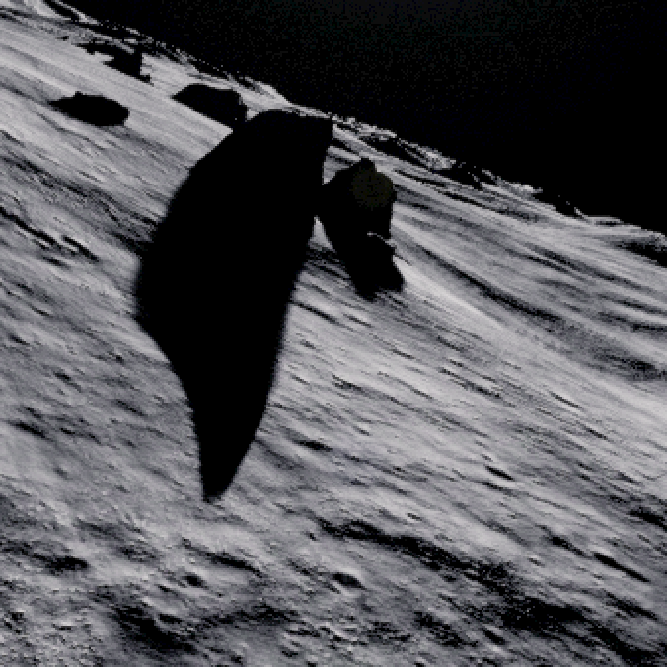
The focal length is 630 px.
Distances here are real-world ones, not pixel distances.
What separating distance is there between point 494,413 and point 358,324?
20.8 ft

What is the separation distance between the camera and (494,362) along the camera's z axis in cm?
2764

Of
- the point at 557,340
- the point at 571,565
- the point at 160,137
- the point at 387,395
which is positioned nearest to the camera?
the point at 571,565

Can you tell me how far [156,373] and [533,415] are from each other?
46.5ft

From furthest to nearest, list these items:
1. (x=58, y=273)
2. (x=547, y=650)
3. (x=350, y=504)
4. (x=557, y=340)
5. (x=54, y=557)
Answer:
(x=557, y=340)
(x=58, y=273)
(x=350, y=504)
(x=547, y=650)
(x=54, y=557)

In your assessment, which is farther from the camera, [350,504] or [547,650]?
[350,504]

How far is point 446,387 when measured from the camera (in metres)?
21.8

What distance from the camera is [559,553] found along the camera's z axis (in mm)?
14580

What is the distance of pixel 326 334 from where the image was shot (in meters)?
22.0

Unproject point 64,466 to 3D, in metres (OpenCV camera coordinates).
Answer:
(-4.39, 2.17, 10.76)

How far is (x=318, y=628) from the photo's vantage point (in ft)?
32.0

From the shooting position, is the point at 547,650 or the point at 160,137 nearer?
the point at 547,650

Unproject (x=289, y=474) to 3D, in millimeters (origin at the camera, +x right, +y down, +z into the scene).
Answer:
(-869, 2891, 13259)

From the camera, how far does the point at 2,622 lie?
7.91 metres

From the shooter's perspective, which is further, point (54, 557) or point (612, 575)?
point (612, 575)

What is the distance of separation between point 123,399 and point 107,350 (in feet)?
6.38

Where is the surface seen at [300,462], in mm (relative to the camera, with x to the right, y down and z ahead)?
(-653, 2764, 13821)

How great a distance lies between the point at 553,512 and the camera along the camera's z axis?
16.4m

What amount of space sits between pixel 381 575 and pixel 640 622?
620 cm

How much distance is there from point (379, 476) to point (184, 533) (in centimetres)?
541

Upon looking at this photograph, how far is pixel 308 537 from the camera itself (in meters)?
11.7

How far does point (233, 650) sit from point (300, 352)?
11.4 metres

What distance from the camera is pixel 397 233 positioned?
3067 inches
